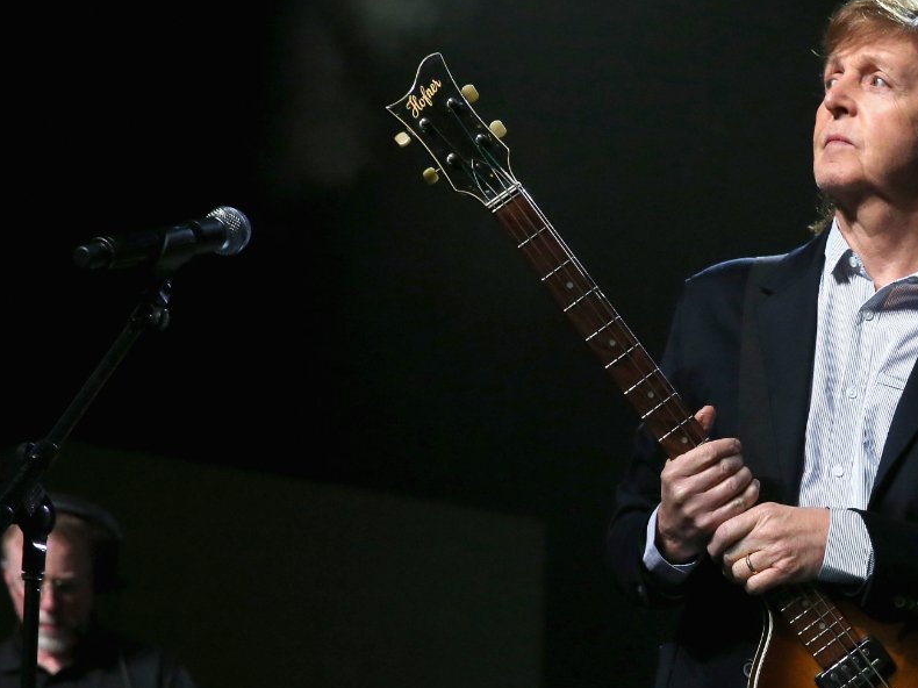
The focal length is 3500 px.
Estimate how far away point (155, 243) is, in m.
5.285
